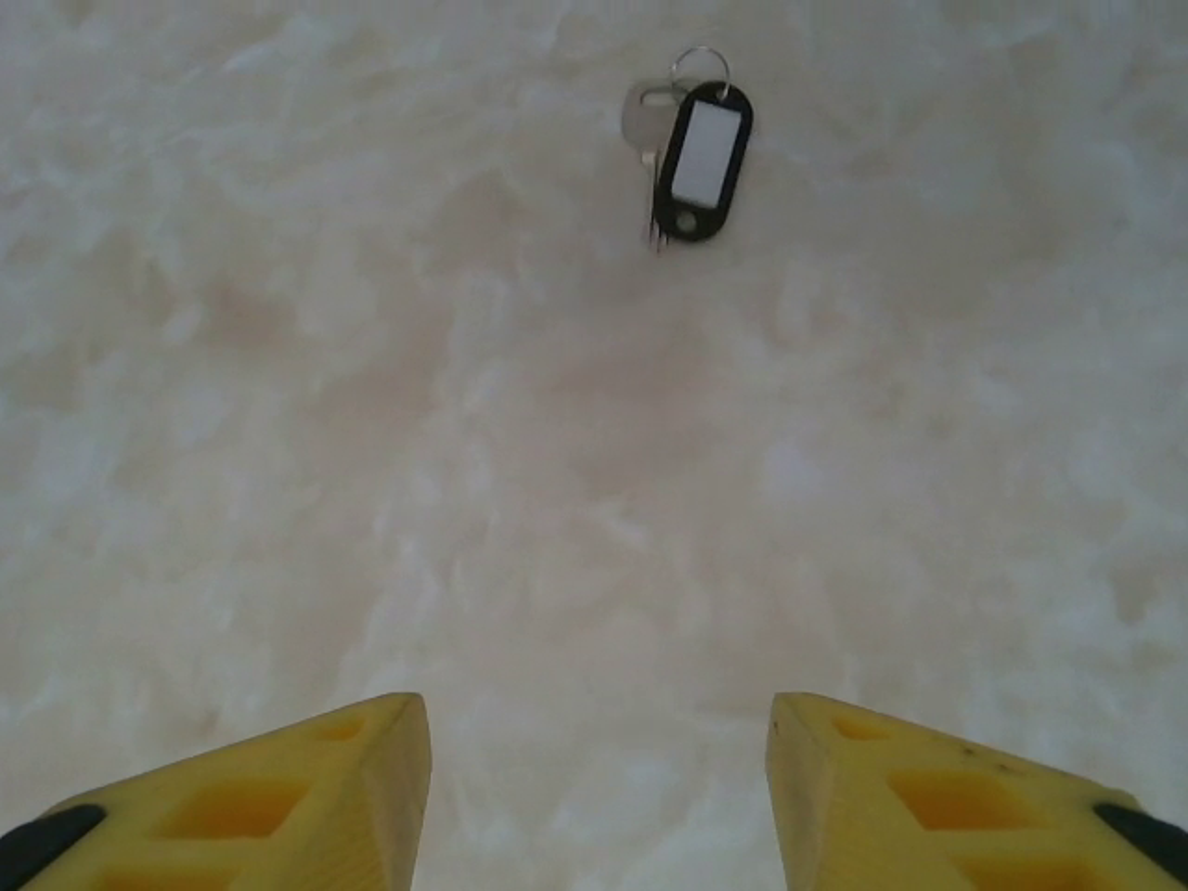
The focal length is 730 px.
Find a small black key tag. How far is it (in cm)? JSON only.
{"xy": [715, 119], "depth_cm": 21.6}
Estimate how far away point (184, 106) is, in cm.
25.1
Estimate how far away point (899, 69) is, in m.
0.210
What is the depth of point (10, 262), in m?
0.258
